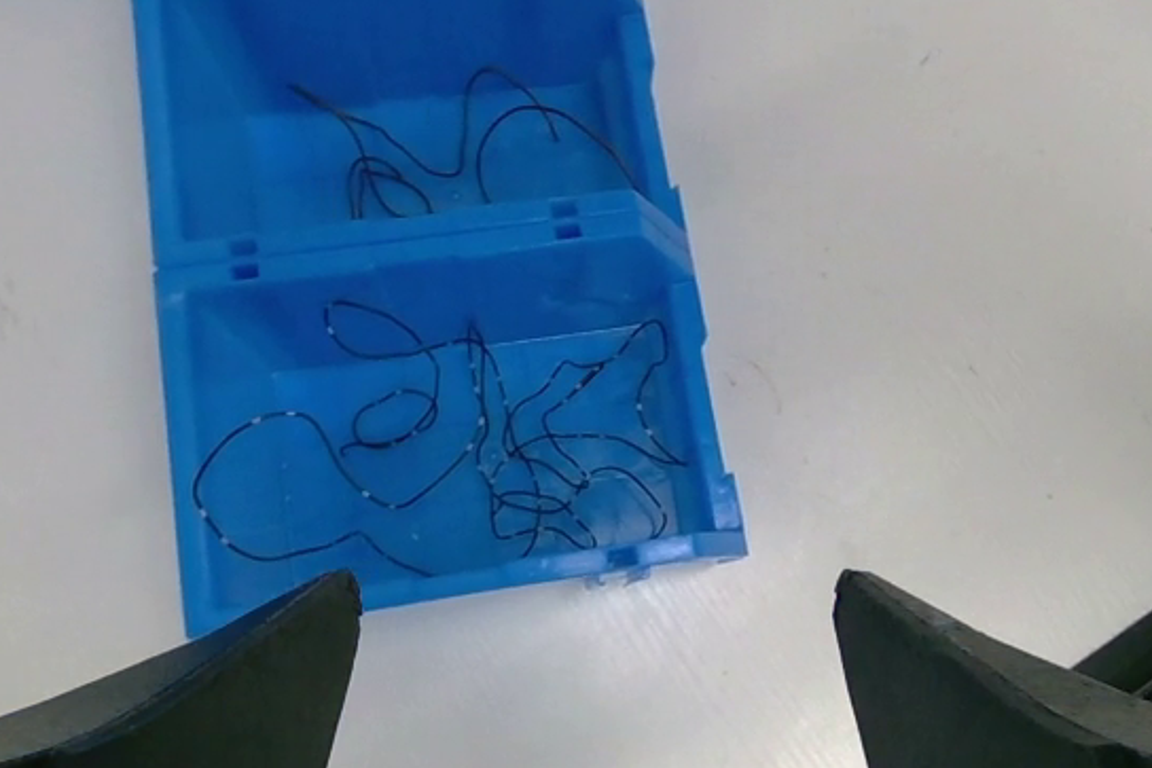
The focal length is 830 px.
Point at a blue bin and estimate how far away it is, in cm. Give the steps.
Position in the image: (248, 56)
Opposite edges: (144, 119), (650, 76)
Span in pixels = √((650 - 144)² + (119 - 76)²) = 508 px
True span ≈ 24.0 cm
Distance = focal length · true span / span in pixels = 830 · 24.0 / 508 = 39.2 cm
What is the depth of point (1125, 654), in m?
0.458
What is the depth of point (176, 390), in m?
0.328
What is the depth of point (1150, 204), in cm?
50.2
